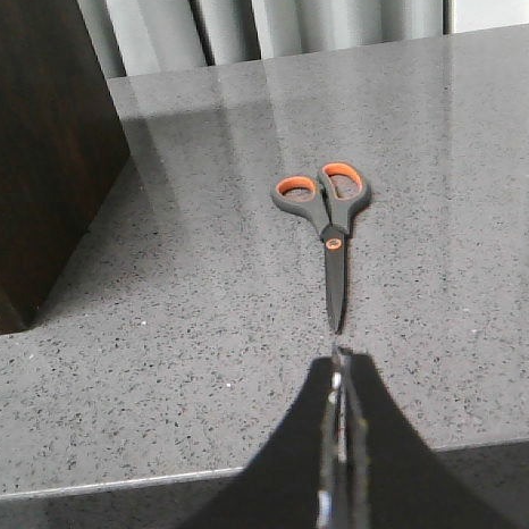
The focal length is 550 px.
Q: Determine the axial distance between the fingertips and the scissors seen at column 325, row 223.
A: It's 28.8 cm.
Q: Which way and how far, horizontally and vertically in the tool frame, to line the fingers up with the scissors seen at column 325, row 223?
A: Go 0.9 cm left and 5.7 cm down.
